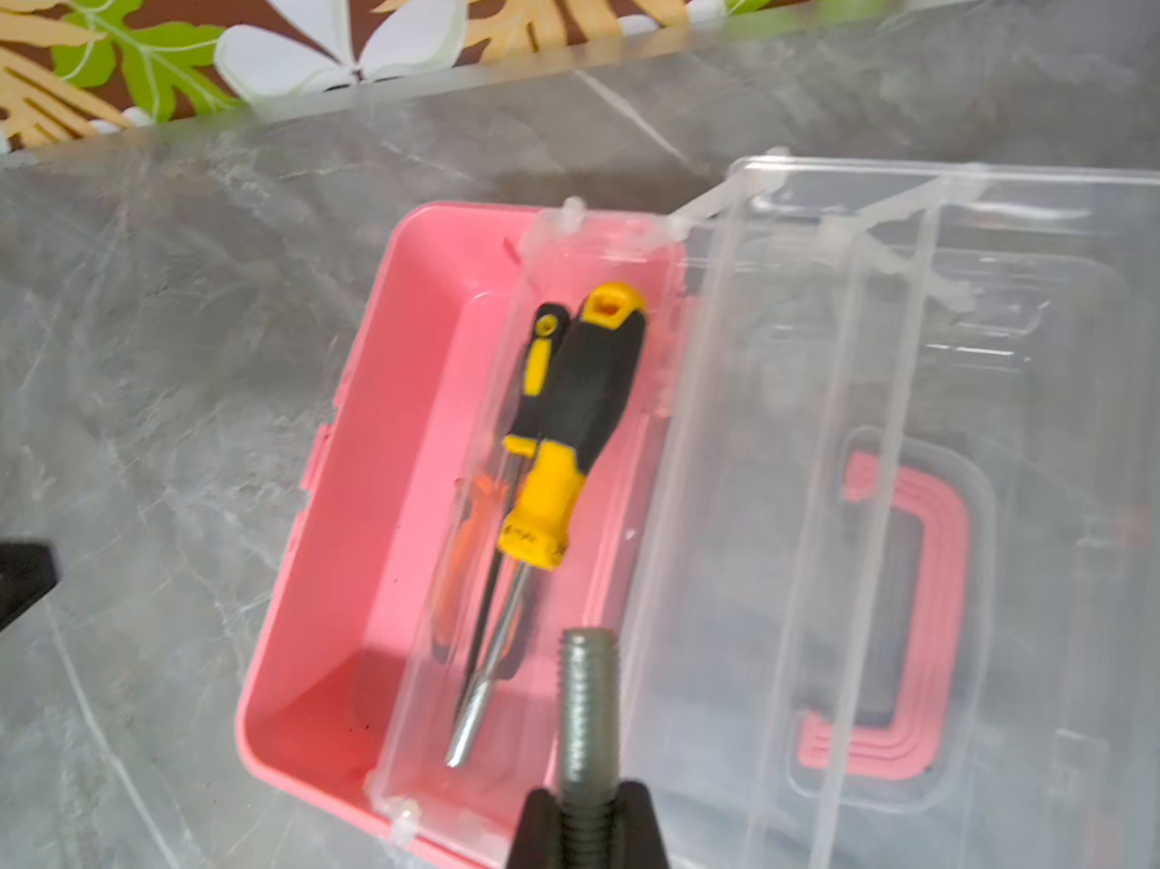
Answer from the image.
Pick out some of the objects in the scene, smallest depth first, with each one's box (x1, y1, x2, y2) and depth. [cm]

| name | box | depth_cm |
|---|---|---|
| yellow black screwdriver | [446, 283, 647, 768] | 23.0 |
| yellow black screwdriver | [432, 302, 571, 703] | 25.7 |

